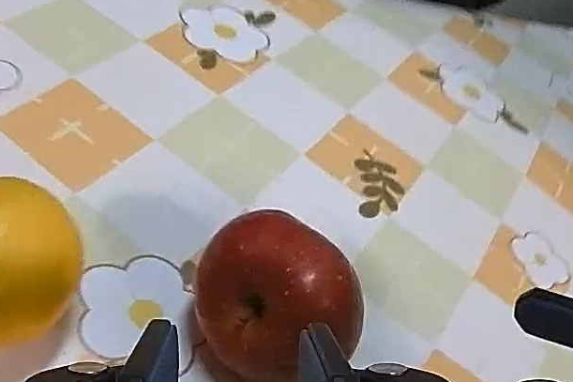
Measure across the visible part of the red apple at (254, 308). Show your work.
Real span ≈ 5.9 cm
Edges: (204, 337), (346, 257)
Span in the image = sqrt((346 - 204)^2 + (337 - 257)^2) = 163 px
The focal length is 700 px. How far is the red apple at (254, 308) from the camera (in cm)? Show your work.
Distance = focal length * real span / span in the image = 700 * 5.9 / 163 = 25.3 cm
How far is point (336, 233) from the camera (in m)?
0.336
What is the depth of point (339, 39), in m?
0.456
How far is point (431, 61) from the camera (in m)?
0.478
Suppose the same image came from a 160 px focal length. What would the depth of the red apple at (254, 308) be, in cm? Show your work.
Distance = focal length * real span / span in the image = 160 * 5.9 / 163 = 5.8 cm
